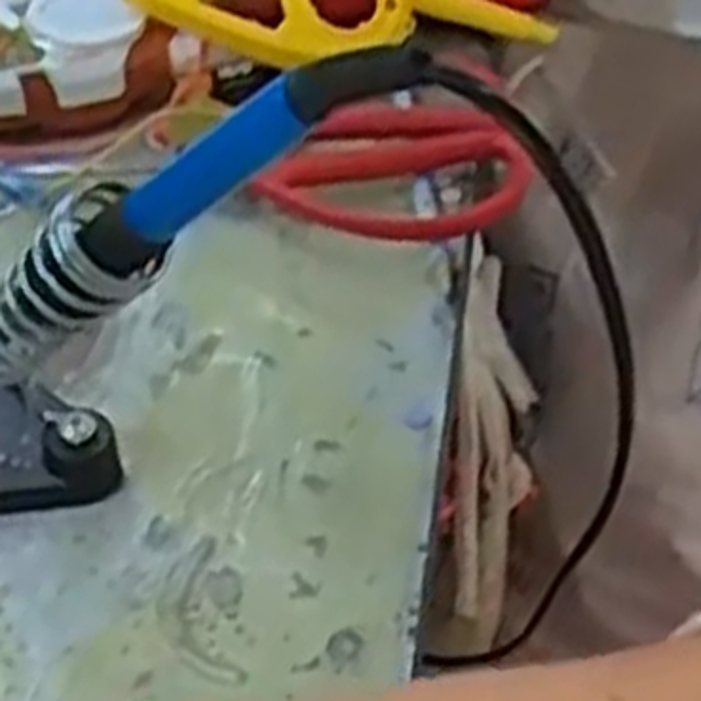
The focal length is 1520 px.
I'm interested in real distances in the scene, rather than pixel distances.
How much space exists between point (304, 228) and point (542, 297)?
0.447 m

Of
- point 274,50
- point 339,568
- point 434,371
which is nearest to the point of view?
point 339,568

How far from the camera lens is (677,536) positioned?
100.1cm

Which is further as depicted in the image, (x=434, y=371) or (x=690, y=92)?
(x=690, y=92)

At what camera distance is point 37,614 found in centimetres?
41.9

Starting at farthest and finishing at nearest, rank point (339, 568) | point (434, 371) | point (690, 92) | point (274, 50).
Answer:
point (690, 92) → point (274, 50) → point (434, 371) → point (339, 568)

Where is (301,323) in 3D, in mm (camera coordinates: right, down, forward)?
(-16, -9, 501)

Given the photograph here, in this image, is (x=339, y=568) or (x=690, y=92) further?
(x=690, y=92)

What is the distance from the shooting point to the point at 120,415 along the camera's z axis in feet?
1.558

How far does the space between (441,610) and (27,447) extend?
260mm

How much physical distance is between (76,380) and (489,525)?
0.784 feet

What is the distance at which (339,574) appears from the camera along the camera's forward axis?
1.417 ft

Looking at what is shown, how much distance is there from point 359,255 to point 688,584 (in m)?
0.566

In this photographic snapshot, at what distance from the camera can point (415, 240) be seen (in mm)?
521

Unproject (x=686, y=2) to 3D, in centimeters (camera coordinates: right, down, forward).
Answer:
(18.2, -18.8, 87.1)

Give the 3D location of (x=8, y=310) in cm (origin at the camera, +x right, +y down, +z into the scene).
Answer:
(-9.7, -1.2, 42.8)

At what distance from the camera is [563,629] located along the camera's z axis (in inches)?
41.34

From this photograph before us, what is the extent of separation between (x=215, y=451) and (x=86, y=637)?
0.251ft

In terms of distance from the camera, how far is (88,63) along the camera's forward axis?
55.9cm

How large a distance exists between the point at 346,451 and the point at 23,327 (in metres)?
0.106

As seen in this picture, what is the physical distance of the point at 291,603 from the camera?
1.391ft

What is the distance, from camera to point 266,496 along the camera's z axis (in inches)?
17.71
